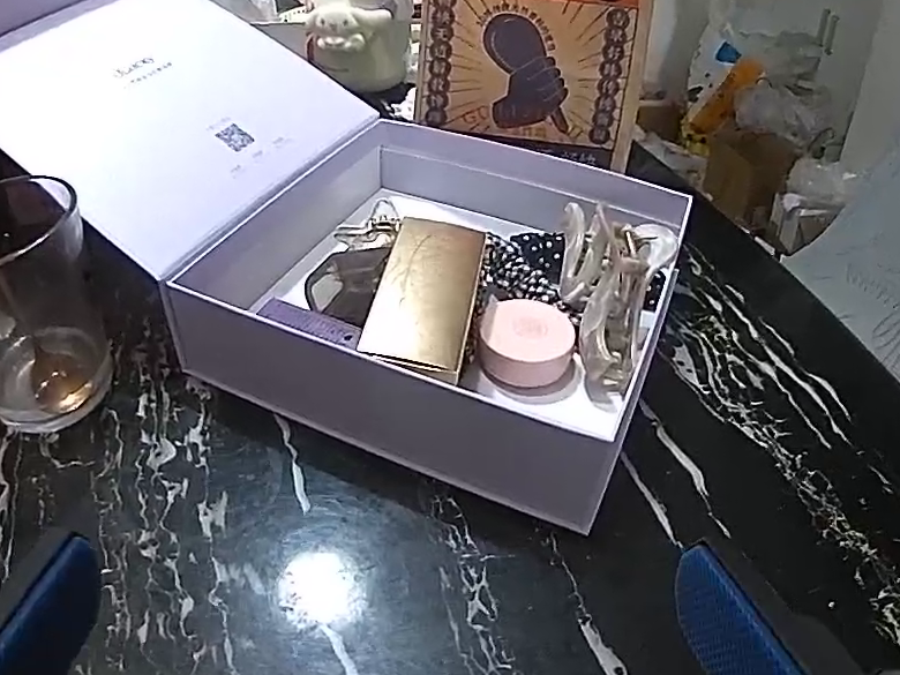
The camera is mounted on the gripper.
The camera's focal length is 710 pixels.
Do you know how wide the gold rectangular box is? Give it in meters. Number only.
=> 0.045
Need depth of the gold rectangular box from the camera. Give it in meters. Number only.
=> 0.314
